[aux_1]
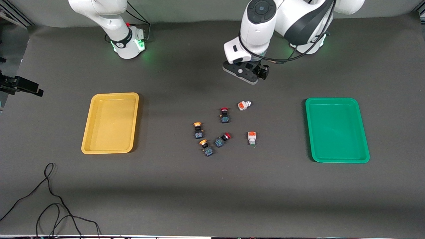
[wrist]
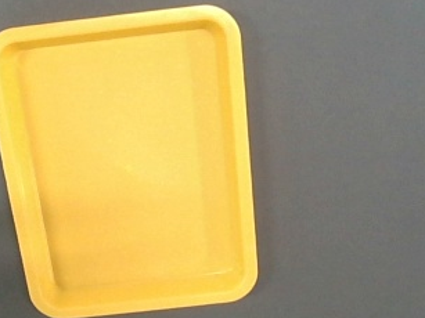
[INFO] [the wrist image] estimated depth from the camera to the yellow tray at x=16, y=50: 564 millimeters
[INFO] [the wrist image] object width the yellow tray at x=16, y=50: 268 millimeters
